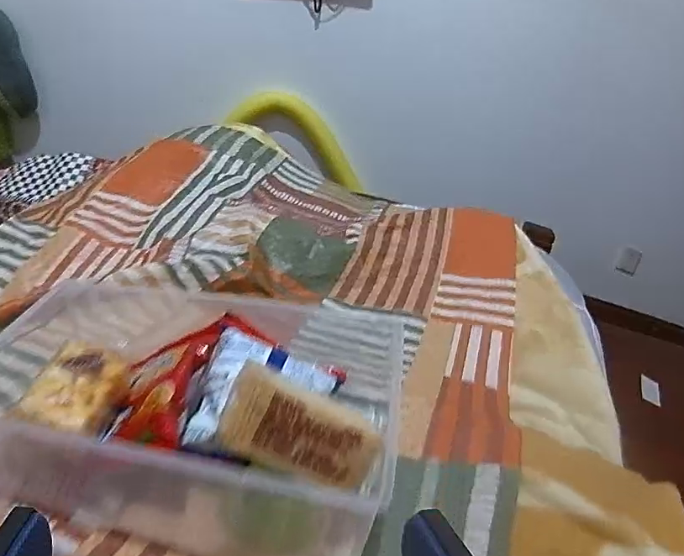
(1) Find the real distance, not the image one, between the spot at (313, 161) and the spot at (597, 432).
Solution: 131.3 centimetres.
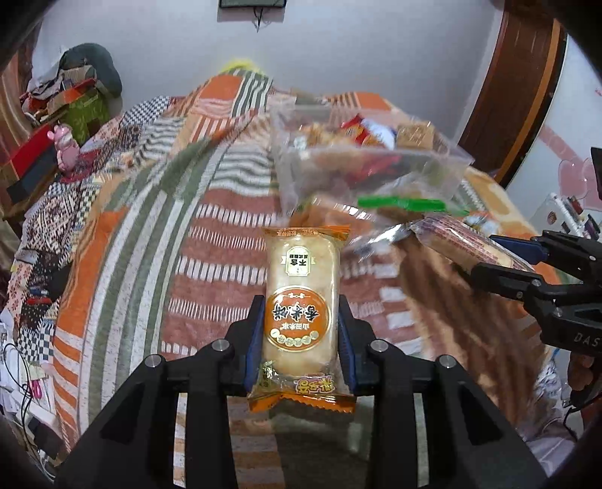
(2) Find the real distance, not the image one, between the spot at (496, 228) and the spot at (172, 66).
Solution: 173.7 centimetres.
